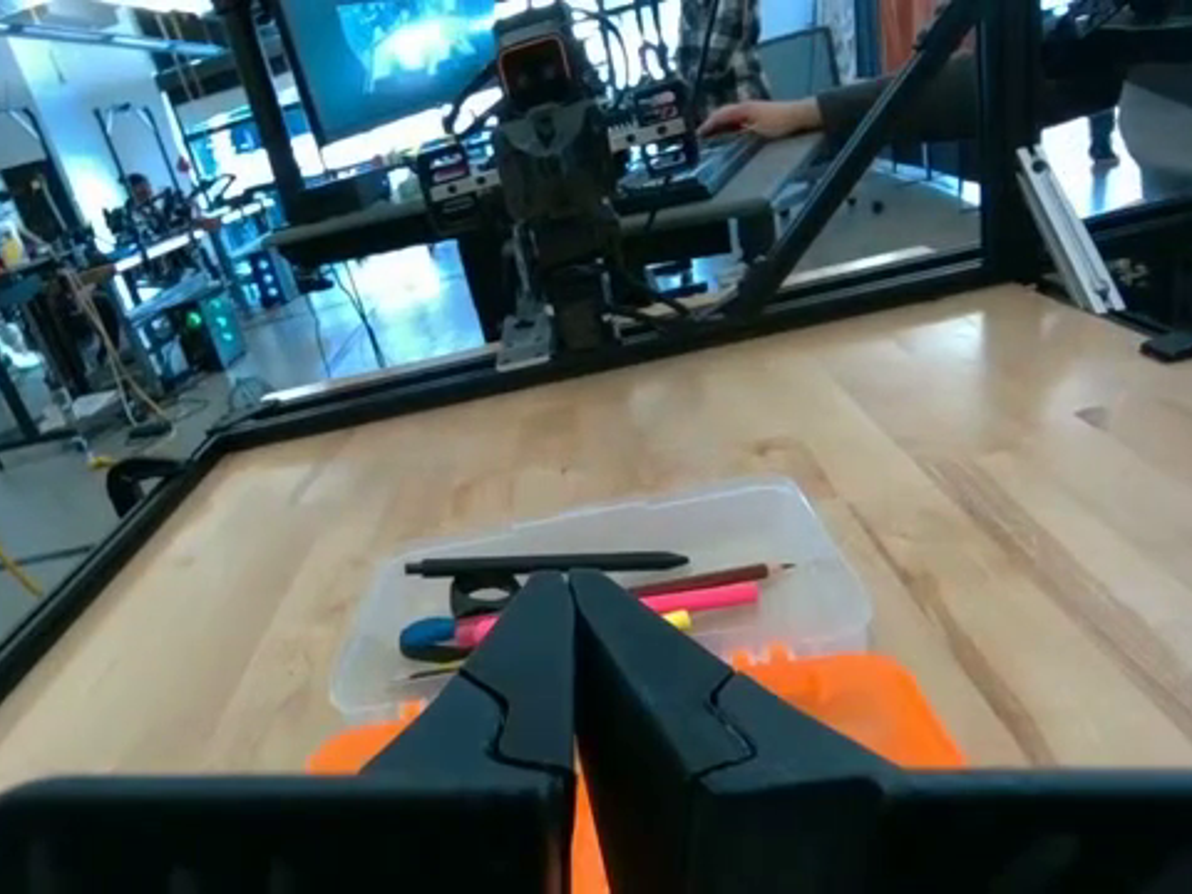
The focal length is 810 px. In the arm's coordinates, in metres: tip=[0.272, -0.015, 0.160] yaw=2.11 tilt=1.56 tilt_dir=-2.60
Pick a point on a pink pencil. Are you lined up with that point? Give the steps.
Pink pencil: at (716, 597)
Where the gripper would land if lowered straight down: below the image
Offset right in the image ≈ 0.061 m
Offset up in the image ≈ 0.226 m
Image right, in the arm's axes = (cos(yaw), sin(yaw)) = (cos(2.11), sin(2.11)) = (-0.513, 0.858)
Image up, in the arm's axes = (-sin(yaw), cos(yaw)) = (-0.858, -0.513)
Move = offset right × image right + offset up × image up = 0.061 × (-0.513, 0.858) + 0.226 × (-0.858, -0.513) = (-0.225, -0.064) m
Target = tip + move = (0.272, -0.015) + (-0.225, -0.064) = (0.047, -0.079) m
Distance to move = √((-0.225)² + (-0.064)²) = 0.234 m
Lined up (within 0.02 m)? 0.234 ≥ 0.02, so no
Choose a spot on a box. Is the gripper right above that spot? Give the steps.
Box: at (808, 552)
Where the gripper would land if lowered straight down: below the image
Offset right in the image ≈ 0.114 m
Offset up in the image ≈ 0.258 m
Image right, in the arm's axes = (cos(yaw), sin(yaw)) = (cos(2.11), sin(2.11)) = (-0.513, 0.858)
Image up, in the arm's axes = (-sin(yaw), cos(yaw)) = (-0.858, -0.513)
Move = offset right × image right + offset up × image up = 0.114 × (-0.513, 0.858) + 0.258 × (-0.858, -0.513) = (-0.280, -0.035) m
Target = tip + move = (0.272, -0.015) + (-0.280, -0.035) = (-0.008, -0.050) m
Distance to move = √((-0.280)² + (-0.035)²) = 0.282 m
Lined up (within 0.02 m)? 0.282 ≥ 0.02, so no
